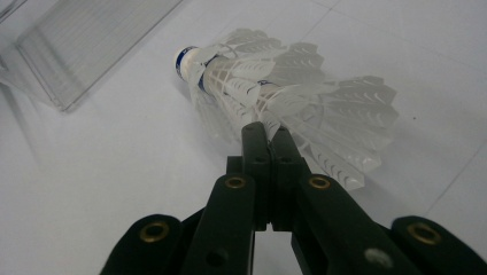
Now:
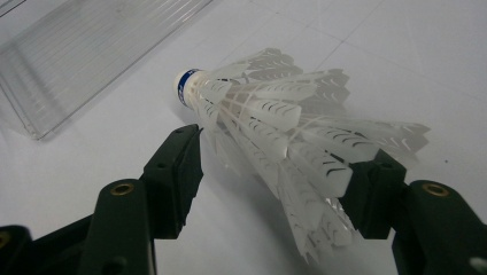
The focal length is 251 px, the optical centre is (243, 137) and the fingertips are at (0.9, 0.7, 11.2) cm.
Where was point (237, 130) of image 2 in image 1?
[222, 104]
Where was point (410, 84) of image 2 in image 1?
[391, 47]
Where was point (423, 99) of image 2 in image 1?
[402, 60]
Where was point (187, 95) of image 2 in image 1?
[183, 72]
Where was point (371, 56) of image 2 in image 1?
[357, 22]
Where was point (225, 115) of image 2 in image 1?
[213, 90]
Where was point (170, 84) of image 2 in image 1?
[171, 59]
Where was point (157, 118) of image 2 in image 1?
[161, 90]
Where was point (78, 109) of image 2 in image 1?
[94, 83]
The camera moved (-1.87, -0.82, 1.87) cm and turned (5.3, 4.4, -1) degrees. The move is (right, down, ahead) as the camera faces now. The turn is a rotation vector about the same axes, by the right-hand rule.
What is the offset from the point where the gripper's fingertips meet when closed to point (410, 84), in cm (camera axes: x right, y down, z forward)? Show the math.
In image 1: (391, 47)
Lens distortion: small
Without the rotation = (391, 47) rotated by (-5.3, -4.4, 1) degrees = (364, 78)
Shift in x = 364 - 410 = -46 px
Pixels from centre = 364 - 243 = 121 px
Depth = (focal length * move right - pixels from centre * move ahead) / shift = (251 * (-1.87) - 121 * 1.87) / (-46) = (-469.37 - 226.27) / (-46) = -695.64 / (-46) = 15.1 cm
Right of the camera ~ 10.2 cm
Down from the camera ~ -3.2 cm
Offset = (right, down, depth) - fingertips = (10.2, -3.2, 15.1) - (0.9, 0.7, 11.2) = (9.3, -3.9, 3.9) cm
Between the fingers? no
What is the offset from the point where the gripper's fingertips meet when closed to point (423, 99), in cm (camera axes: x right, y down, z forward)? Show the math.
In image 1: (402, 60)
Lens distortion: small
Without the rotation = (402, 60) rotated by (-5.3, -4.4, 1) degrees = (374, 90)
Shift in x = 374 - 423 = -49 px
Pixels from centre = 374 - 243 = 131 px
Depth = (focal length * move right - pixels from centre * move ahead) / shift = (251 * (-1.87) - 131 * 1.87) / (-49) = (-469.37 - 244.97) / (-49) = -714.34 / (-49) = 14.6 cm
Right of the camera ~ 10.6 cm
Down from the camera ~ -2.3 cm
Offset = (right, down, depth) - fingertips = (10.6, -2.3, 14.6) - (0.9, 0.7, 11.2) = (9.7, -3.0, 3.4) cm
Between the fingers? no
